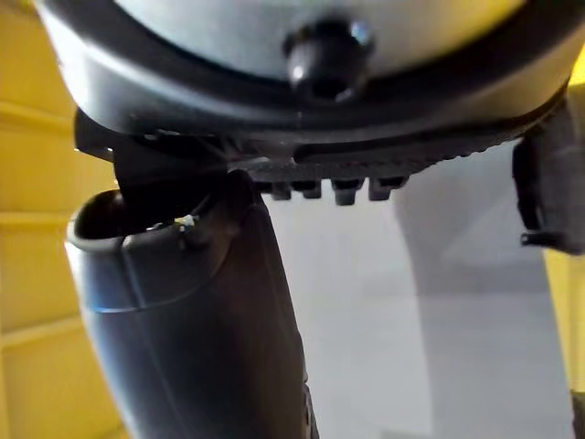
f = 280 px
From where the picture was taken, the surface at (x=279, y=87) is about 5.9cm away.
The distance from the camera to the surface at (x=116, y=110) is 6.4cm.
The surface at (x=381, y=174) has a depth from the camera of 8.8cm.
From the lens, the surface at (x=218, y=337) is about 5.6cm away.
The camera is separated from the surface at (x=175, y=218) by 6.5cm.
